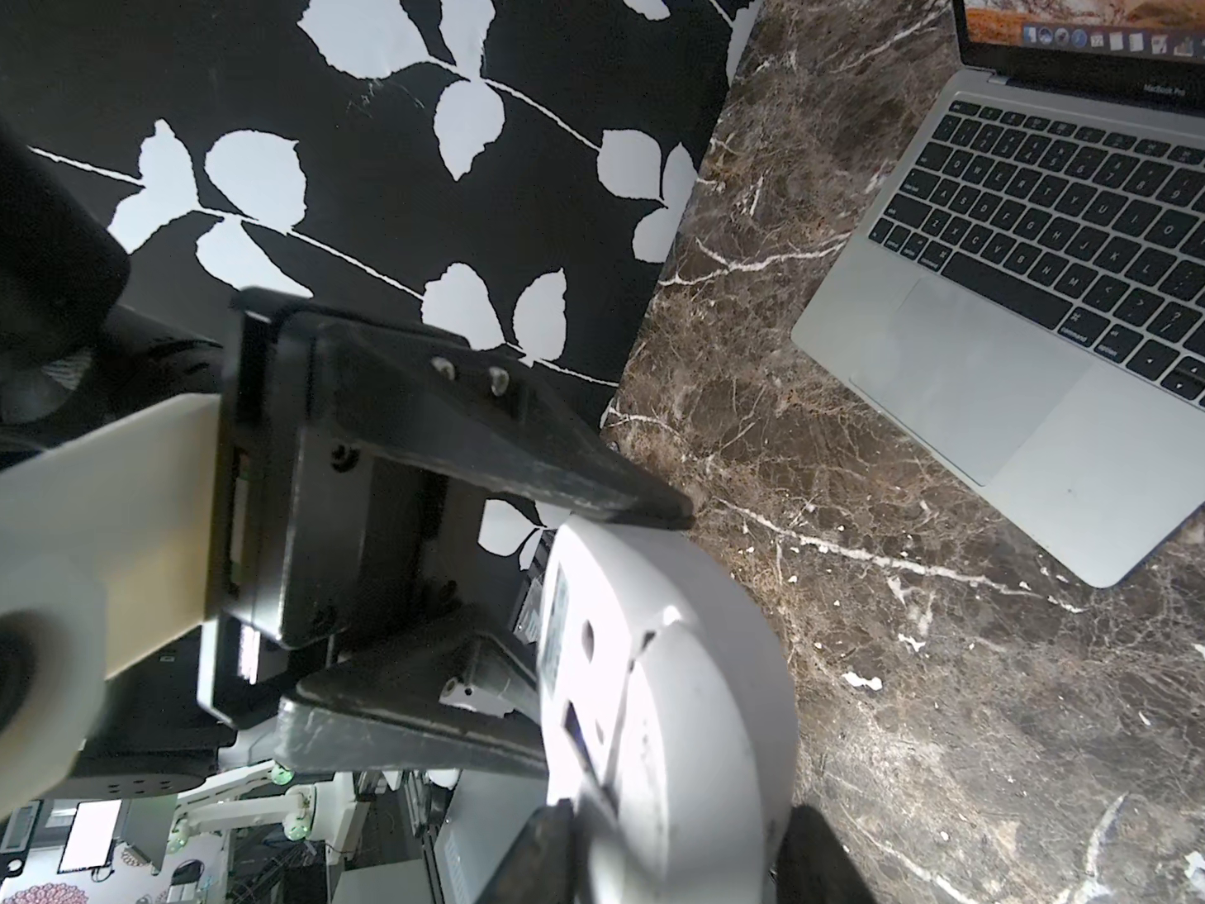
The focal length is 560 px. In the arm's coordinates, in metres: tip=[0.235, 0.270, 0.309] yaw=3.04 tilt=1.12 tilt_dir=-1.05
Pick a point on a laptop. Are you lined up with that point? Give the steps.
Laptop: at (1168, 211)
Spot straight below the gripper: (1133, 769)
Error right in the picture ≈ 0.077 m
Error up in the picture ≈ 0.262 m
Picture right, in the arm's axes = (cos(yaw), sin(yaw)) = (cos(3.04), sin(3.04)) = (-0.995, 0.101)
Picture up, in the arm's axes = (-sin(yaw), cos(yaw)) = (-0.101, -0.995)
Move = error right * picture right + error up * picture up = 0.077 * (-0.995, 0.101) + 0.262 * (-0.101, -0.995) = (-0.103, -0.253) m
Goal = tip + move = (0.235, 0.270) + (-0.103, -0.253) = (0.132, 0.017) m
Length of the move = sqrt((-0.103)^2 + (-0.253)^2) = 0.273 m
Lined up (within 0.02 m)? 0.273 >= 0.02, so no
